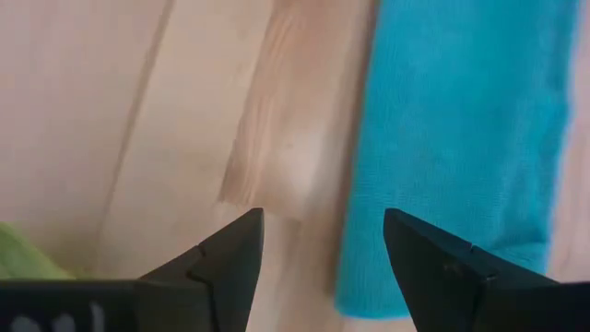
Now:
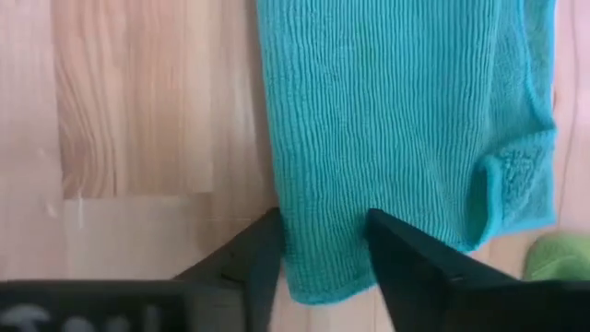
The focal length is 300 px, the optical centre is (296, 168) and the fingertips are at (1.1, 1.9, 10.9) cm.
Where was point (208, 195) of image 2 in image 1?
[299, 222]
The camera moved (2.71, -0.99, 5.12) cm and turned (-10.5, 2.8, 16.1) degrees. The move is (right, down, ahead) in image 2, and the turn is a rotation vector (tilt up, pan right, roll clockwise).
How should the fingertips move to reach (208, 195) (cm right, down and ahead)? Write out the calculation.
Match in image 1: (299, 222)
Lens distortion: small
With the camera's turn undone = (299, 222) rotated by (10.5, -2.8, -16.1) degrees = (292, 166)
Parallax in x = 292 - 208 = 84 px
Pixels from centre = 292 - 296 = -4 px
Depth = (focal length × move right - pixels from centre × move ahead) / parallax = (300 × 2.71 - (-4) × 5.12) / 84 = (813 - (-20.48)) / 84 = 833.48 / 84 = 9.9 cm
Right of the camera = (x - centre x) × depth / focal length = (208 - 296) × 9.9 / 300 = -2.9 cm
Down from the camera = (y - centre y) × depth / focal length = (195 - 168) × 9.9 / 300 = 0.9 cm
From the fingertips = (right, down, depth) - fingertips = (-2.9, 0.9, 9.9) - (1.1, 1.9, 10.9) = (-4.0, -1.0, -1.0) cm
Between the fingers? maybe
